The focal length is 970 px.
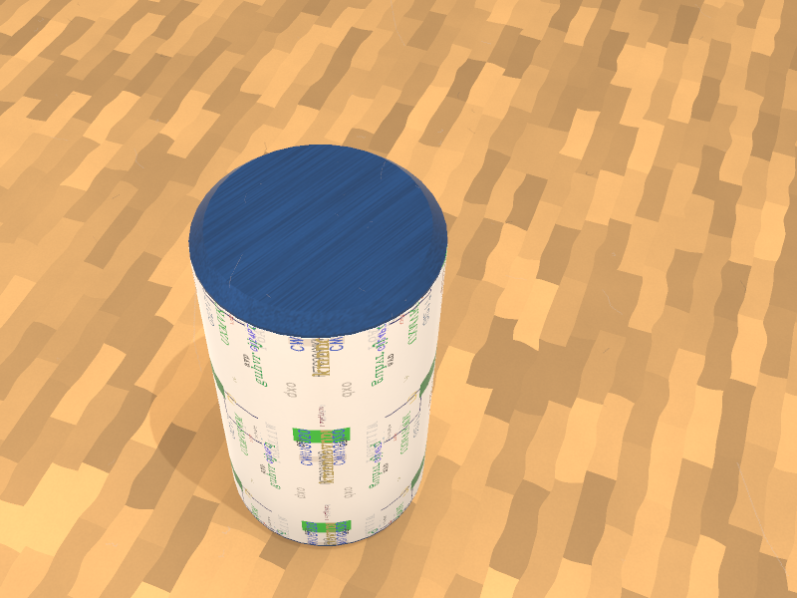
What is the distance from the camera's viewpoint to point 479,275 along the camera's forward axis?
0.40 metres

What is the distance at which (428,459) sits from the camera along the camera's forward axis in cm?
34.3

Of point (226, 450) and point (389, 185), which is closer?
point (389, 185)

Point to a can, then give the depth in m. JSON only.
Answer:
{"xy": [322, 334], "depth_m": 0.229}

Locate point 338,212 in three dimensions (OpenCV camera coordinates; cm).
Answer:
(-1.5, -2.2, 24.8)

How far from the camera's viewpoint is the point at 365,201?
25.1 centimetres

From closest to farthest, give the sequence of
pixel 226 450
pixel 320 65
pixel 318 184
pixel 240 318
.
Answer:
pixel 240 318
pixel 318 184
pixel 226 450
pixel 320 65

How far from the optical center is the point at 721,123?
46.3cm

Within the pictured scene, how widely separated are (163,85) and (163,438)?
0.20m

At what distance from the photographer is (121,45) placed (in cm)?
48.5

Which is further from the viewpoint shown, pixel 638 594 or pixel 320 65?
pixel 320 65

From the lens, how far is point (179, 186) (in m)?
0.42

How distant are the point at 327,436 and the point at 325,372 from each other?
30mm

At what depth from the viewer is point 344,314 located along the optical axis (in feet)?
0.75

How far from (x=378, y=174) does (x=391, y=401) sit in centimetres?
6.0

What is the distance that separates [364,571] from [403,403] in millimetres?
78

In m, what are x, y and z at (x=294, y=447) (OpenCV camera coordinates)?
(-0.029, 0.041, 0.269)

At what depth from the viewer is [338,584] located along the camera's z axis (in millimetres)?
313
